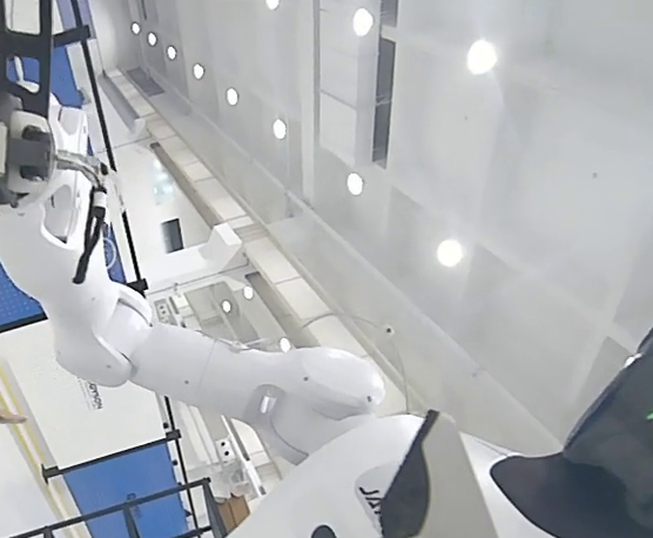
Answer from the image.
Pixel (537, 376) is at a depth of 4.80 meters.
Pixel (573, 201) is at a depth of 4.34 meters.
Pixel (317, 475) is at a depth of 0.50 meters.
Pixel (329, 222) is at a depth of 6.13 meters.
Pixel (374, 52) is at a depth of 5.24 meters.
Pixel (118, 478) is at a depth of 3.77 meters.
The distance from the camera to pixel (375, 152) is 5.52 meters.
